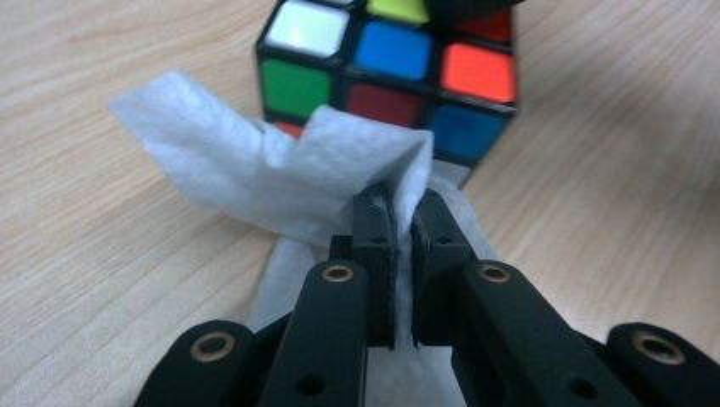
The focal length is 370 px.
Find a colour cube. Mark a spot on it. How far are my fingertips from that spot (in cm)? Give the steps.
Where the fingertips would meet: at (391, 228), depth: about 11.4 cm
Colour cube: at (355, 55), depth: about 7.8 cm
Ahead = object depth - fingertip depth = 7.8 - 11.4 = -3.6 cm
Right of the fingertips: about -1.0 cm
Down from the fingertips: about -3.9 cm
Total distance = sqrt(ahead^2 + right^2 + down^2) = sqrt((-3.6)^2 + (-1.0)^2 + (-3.9)^2) = 5.4 cm
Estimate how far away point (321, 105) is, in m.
0.08
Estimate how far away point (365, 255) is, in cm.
6.7
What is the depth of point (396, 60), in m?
0.08
